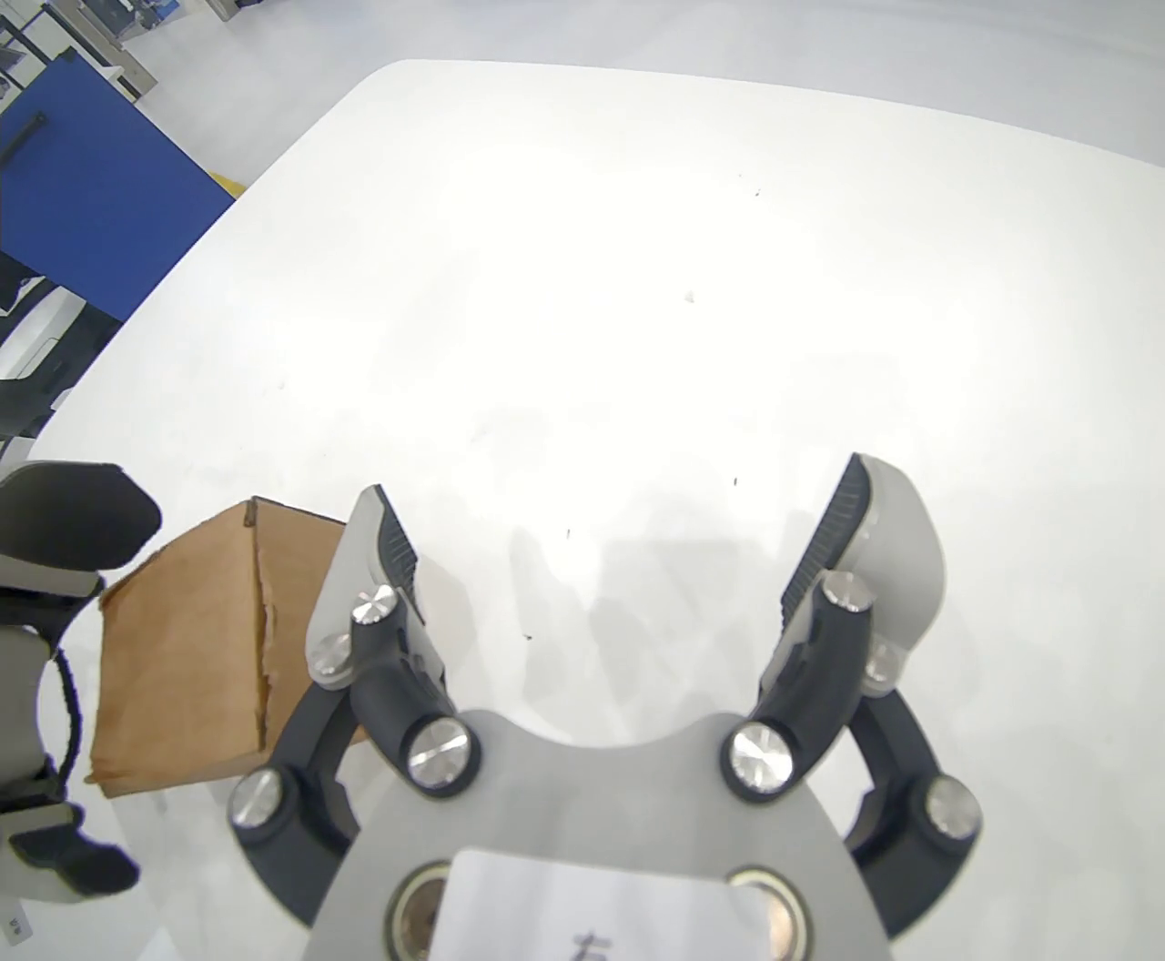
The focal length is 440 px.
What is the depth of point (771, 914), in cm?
4.6
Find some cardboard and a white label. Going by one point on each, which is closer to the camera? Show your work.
Cardboard: pixel (204, 672), depth ≈ 12.5 cm
White label: pixel (503, 905), depth ≈ 4.5 cm
Depths: 4.5 < 12.5
Closer to the camera: white label
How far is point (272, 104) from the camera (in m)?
2.425
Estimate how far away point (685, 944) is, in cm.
4.3
